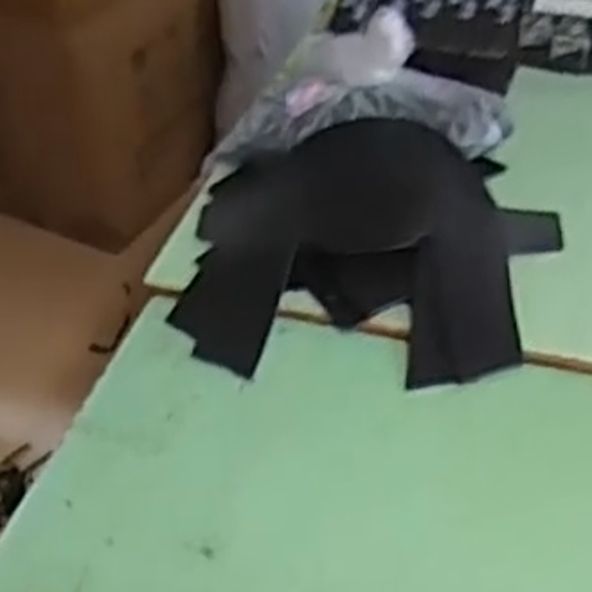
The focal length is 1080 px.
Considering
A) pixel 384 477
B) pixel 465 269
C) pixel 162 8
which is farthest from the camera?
pixel 162 8

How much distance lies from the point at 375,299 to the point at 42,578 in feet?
1.020

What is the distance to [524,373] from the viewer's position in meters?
0.729

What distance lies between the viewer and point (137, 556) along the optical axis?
0.648 meters

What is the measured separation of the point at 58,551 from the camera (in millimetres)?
654

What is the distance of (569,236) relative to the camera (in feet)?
2.742

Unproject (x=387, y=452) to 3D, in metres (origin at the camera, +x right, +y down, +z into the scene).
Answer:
(0.059, 0.100, 0.687)

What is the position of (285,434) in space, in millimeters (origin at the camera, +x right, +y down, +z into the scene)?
(-7, 92, 713)

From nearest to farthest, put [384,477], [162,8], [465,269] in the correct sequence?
[384,477] → [465,269] → [162,8]

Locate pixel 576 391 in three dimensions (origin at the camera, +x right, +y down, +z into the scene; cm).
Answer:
(18.6, 6.3, 71.2)

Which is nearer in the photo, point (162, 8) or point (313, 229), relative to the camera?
point (313, 229)

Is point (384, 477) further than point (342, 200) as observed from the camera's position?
No

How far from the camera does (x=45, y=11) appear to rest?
1724 millimetres

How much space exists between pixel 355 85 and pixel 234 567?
0.440 meters

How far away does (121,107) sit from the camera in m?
1.878

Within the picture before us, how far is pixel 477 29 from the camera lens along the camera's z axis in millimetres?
940

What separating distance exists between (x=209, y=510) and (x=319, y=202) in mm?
290

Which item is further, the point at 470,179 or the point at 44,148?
the point at 44,148

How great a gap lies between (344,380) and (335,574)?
16.0 cm

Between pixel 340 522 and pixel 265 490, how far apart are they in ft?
0.187

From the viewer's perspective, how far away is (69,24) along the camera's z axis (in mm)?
1734

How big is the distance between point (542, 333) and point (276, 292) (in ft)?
0.640

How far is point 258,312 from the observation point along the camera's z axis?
2.616ft
